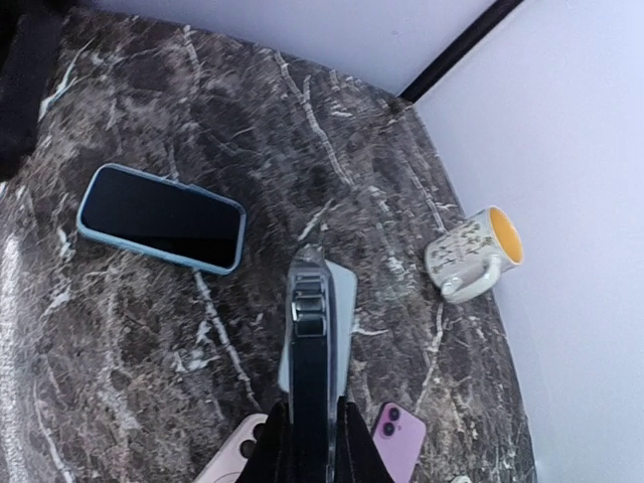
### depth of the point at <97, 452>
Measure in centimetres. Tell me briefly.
Measured from the camera, the point at <97, 452> is 18.4 cm away.

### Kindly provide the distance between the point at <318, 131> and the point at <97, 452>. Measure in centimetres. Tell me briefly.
Between the point at <318, 131> and the point at <97, 452>, the distance is 46.1 cm.

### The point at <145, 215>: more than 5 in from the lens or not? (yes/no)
yes

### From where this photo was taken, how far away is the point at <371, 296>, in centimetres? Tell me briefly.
The point at <371, 296> sits 39.3 cm from the camera.

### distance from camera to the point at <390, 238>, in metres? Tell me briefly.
The camera sees the point at <390, 238> at a depth of 0.458 m.

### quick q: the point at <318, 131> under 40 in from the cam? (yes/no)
yes

